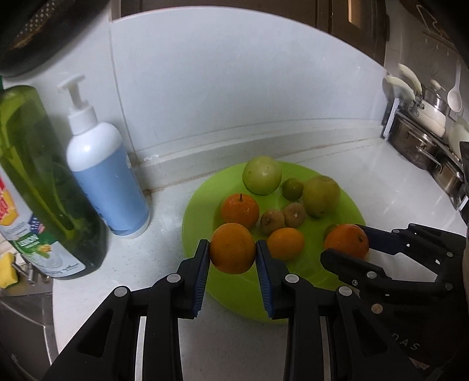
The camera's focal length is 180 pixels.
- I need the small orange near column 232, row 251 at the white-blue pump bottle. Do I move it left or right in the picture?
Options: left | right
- left
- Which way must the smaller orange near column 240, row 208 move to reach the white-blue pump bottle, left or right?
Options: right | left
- left
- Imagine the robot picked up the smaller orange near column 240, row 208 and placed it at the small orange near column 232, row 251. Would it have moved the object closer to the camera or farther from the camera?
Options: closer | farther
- closer
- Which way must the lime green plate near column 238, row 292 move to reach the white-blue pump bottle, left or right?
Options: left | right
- left
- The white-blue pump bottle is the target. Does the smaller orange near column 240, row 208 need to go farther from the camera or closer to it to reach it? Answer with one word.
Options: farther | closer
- closer
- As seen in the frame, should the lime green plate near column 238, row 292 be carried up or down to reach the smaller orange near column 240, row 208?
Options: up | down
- up
